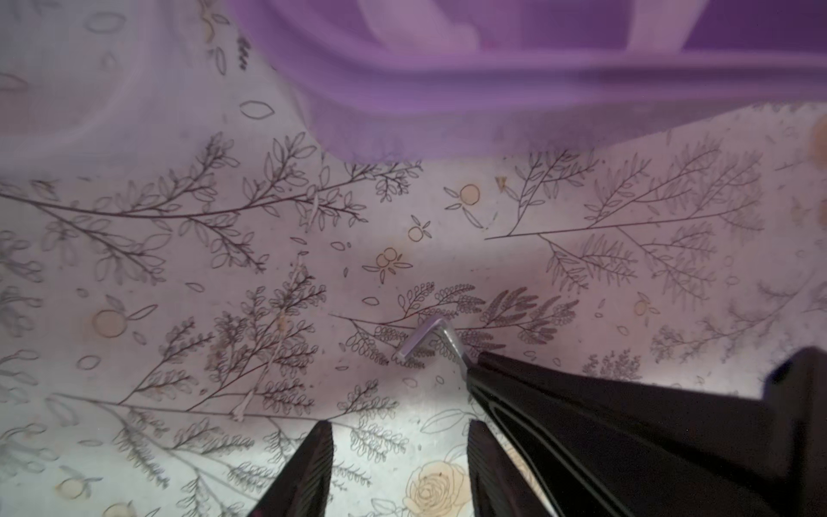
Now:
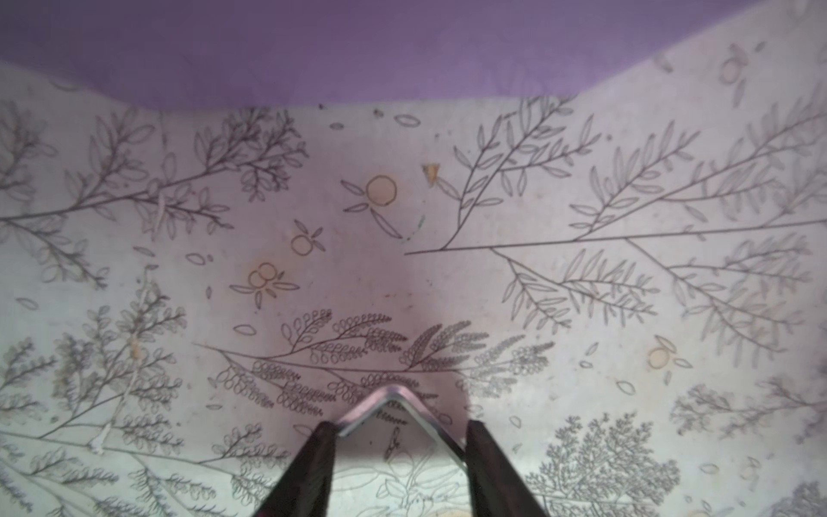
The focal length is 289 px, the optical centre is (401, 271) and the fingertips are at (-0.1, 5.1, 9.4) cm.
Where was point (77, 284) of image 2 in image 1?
[240, 268]
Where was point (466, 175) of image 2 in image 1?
[522, 185]
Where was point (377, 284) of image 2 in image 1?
[466, 262]
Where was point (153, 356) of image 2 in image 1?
[297, 327]
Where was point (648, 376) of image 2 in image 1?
[636, 321]
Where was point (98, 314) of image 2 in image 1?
[255, 293]
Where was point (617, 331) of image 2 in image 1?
[616, 290]
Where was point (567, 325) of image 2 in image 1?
[586, 287]
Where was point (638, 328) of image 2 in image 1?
[627, 287]
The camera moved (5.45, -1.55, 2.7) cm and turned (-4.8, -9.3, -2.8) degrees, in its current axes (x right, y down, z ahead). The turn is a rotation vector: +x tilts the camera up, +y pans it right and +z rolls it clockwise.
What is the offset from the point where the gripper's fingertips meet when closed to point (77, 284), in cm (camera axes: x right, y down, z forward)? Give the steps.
Same point in image 1: (240, 268)
Lens distortion: small
Without the rotation = (240, 268) rotated by (4.8, 9.3, 2.8) degrees = (297, 238)
Disparity in x = 297 - 77 = 220 px
Pixels from centre = 297 - 401 = -104 px
Depth = (focal length · move right - pixels from centre · move ahead) / disparity = (289 · 5.45 - (-104) · 2.7) / 220 = (1575.05 - (-280.8)) / 220 = 1855.85 / 220 = 8.4 cm
Right of the camera = (x - centre x) · depth / focal length = (77 - 401) · 8.4 / 289 = -9.4 cm
Down from the camera = (y - centre y) · depth / focal length = (284 - 271) · 8.4 / 289 = 0.4 cm
Offset = (right, down, depth) - fingertips = (-9.4, 0.4, 8.4) - (-0.1, 5.1, 9.4) = (-9.3, -4.7, -1.0) cm
Is that point where the fingertips would close? no
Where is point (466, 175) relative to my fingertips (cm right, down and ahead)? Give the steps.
Same point in image 1: (522, 185)
Lens distortion: small
Without the rotation = (522, 185) rotated by (4.8, 9.3, 2.8) degrees = (592, 157)
Disparity in x = 592 - 466 = 126 px
Pixels from centre = 592 - 401 = 191 px
Depth = (focal length · move right - pixels from centre · move ahead) / disparity = (289 · 5.45 - 191 · 2.7) / 126 = (1575.05 - 515.7) / 126 = 1059.35 / 126 = 8.4 cm
Right of the camera ≈ 1.9 cm
Down from the camera ≈ -2.6 cm
Offset = (right, down, depth) - fingertips = (1.9, -2.6, 8.4) - (-0.1, 5.1, 9.4) = (2.0, -7.7, -1.0) cm
Is that point where the fingertips would close? no
